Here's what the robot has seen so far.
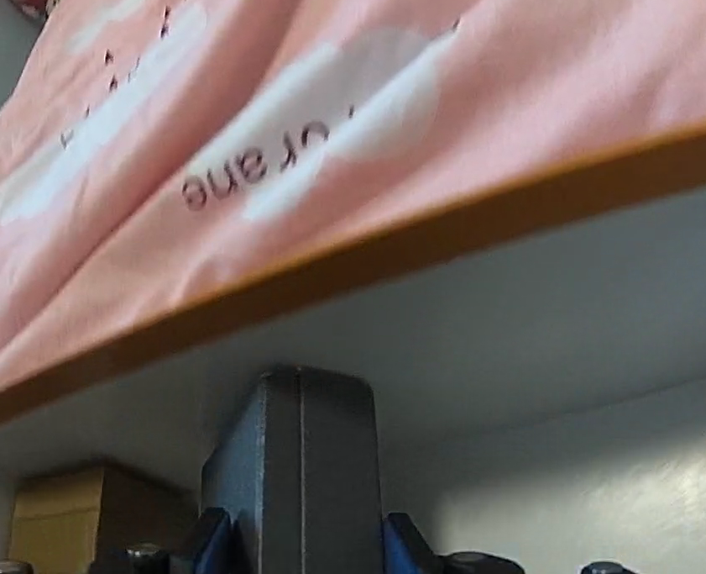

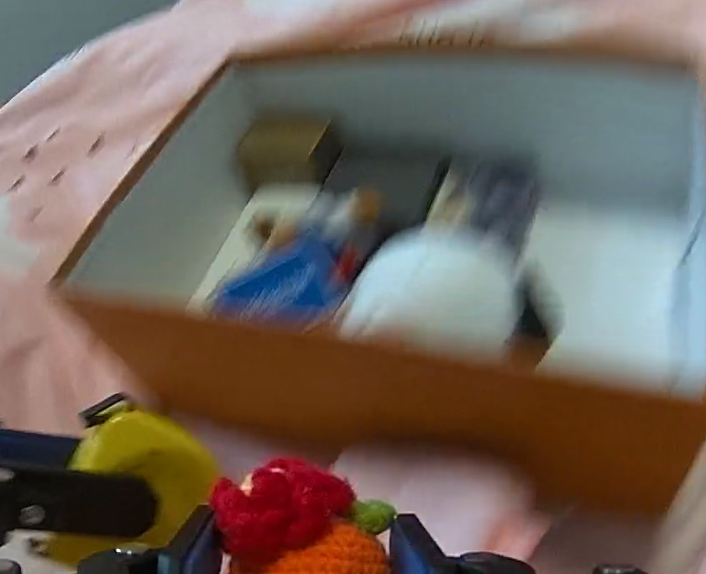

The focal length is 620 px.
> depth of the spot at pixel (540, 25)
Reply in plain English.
Around 48.2 centimeters.
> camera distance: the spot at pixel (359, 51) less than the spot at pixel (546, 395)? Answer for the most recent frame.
nope
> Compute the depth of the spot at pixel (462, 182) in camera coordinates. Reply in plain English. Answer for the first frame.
About 25.8 centimeters from the camera.
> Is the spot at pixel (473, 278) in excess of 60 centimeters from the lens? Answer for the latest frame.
nope
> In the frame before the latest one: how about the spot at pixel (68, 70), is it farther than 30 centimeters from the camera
yep
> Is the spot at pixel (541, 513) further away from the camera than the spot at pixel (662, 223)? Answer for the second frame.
nope
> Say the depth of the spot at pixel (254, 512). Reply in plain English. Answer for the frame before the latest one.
Roughly 12.9 centimeters from the viewpoint.
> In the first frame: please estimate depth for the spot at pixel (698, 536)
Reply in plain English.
Roughly 16.0 centimeters from the viewpoint.
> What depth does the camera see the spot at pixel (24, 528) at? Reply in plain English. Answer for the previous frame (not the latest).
The spot at pixel (24, 528) sits about 21.7 centimeters away.
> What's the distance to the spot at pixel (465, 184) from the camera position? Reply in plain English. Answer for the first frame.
25.7 centimeters, roughly.
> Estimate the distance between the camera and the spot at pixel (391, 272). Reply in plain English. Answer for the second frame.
Around 29.6 centimeters.
